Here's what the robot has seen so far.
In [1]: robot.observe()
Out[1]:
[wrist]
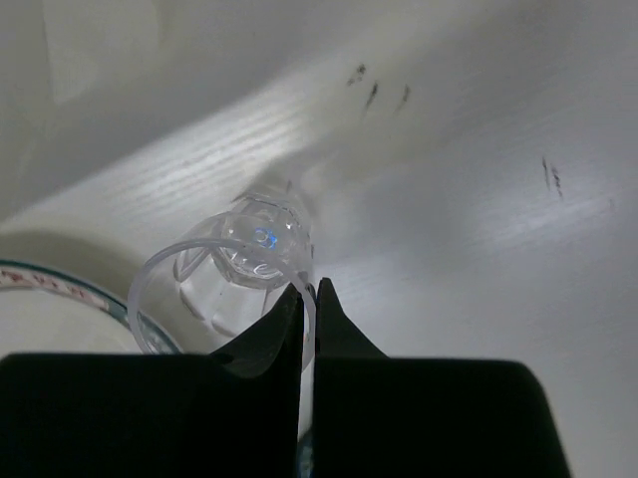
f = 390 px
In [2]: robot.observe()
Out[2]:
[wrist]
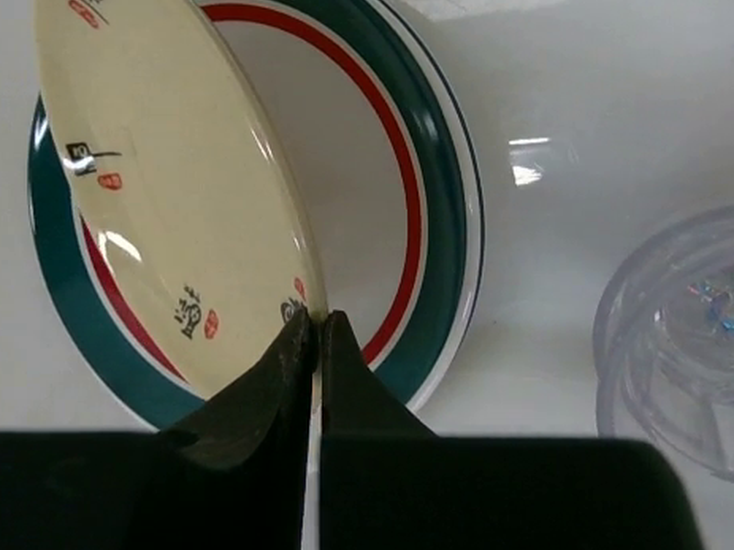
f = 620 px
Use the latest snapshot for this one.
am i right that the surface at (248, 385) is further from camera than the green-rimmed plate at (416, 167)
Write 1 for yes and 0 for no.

0

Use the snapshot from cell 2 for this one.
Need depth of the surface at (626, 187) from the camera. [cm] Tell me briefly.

20.0 cm.

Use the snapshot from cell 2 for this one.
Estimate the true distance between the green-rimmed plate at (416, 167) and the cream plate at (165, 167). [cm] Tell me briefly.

~8.4 cm

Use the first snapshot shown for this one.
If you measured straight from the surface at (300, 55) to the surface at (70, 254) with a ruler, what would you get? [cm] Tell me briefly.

It comes to 15.9 cm.

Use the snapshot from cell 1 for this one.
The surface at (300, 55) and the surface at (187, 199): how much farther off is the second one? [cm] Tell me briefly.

Looks like 3.0 cm.

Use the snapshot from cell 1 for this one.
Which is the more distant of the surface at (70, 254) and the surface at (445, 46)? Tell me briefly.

The surface at (70, 254) lies farther out.

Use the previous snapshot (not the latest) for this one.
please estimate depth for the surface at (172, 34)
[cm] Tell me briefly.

16.2 cm or so.

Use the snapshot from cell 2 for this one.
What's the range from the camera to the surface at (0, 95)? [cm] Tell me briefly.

Close to 30.0 cm.

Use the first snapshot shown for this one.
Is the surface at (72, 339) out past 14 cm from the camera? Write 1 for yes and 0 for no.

1

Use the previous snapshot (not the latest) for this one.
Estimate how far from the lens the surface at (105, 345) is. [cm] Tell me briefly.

23.1 cm or so.

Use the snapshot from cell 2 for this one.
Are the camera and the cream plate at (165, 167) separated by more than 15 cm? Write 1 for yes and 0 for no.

1

